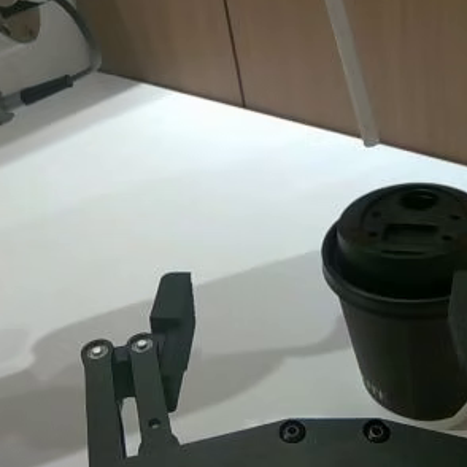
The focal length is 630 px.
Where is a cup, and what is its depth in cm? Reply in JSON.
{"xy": [418, 278], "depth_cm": 26.4}
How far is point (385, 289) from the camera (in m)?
0.270
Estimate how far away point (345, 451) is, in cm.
10.9
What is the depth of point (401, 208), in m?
0.306
